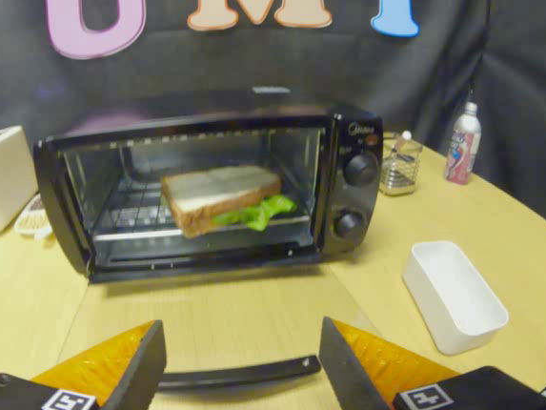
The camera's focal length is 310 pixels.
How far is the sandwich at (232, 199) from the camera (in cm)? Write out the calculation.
True size ≈ 11.3 cm
Endpoints: (168, 206), (280, 194)
Apparent size = sqrt((280 - 168)^2 + (206 - 194)^2) = 113 px
Distance = focal length * true size / apparent size = 310 * 11.3 / 113 = 31.0 cm
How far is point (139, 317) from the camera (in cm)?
28.0
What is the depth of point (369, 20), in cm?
64.9
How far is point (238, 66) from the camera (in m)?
0.678
